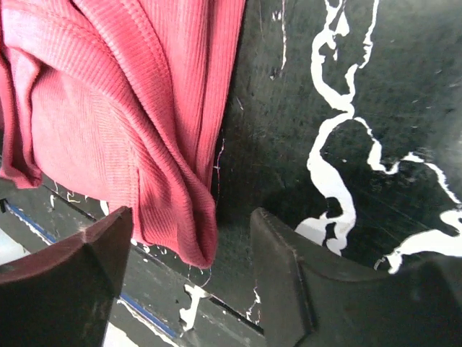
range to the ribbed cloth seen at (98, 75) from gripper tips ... 72 millimetres.
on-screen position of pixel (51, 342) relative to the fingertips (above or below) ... Below.
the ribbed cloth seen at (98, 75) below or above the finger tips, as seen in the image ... Above.
